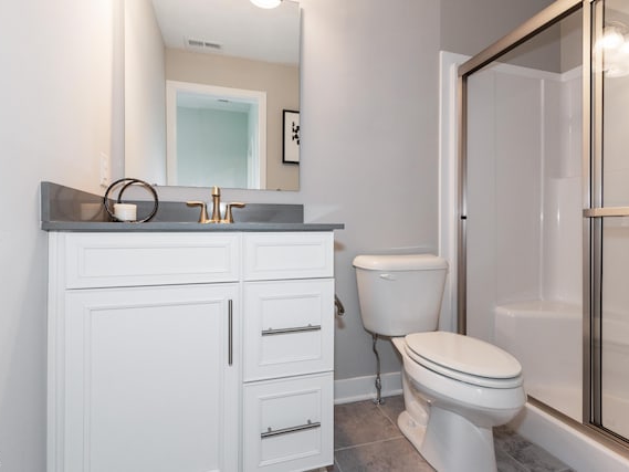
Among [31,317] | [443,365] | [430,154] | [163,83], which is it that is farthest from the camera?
[430,154]

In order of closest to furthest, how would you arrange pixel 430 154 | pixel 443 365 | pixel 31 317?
pixel 31 317
pixel 443 365
pixel 430 154

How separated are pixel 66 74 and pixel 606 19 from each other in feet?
6.38

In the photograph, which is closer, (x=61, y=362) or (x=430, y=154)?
(x=61, y=362)

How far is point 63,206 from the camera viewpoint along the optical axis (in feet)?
3.22

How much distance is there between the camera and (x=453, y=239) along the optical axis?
6.40ft

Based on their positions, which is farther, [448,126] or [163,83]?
[448,126]

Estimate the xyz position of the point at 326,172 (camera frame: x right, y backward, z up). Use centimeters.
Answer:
(6, -175, 32)

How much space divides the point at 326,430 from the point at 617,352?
51.2 inches

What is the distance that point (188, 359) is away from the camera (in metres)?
1.01

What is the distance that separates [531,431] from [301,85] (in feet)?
6.14

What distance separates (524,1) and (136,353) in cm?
279

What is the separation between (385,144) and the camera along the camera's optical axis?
1836 millimetres

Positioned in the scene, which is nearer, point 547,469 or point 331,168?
point 547,469

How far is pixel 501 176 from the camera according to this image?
6.75 feet

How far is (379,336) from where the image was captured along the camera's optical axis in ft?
6.05

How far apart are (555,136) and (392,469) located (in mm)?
2197

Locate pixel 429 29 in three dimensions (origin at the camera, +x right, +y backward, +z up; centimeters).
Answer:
(65, -191, 116)

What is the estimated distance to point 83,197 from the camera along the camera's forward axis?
1.13m

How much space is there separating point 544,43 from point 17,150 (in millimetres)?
2746

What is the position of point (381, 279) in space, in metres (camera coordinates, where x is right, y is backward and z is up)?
(0.31, -1.56, -0.20)

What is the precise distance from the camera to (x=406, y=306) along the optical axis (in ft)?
5.15

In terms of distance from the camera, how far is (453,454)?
3.95 feet
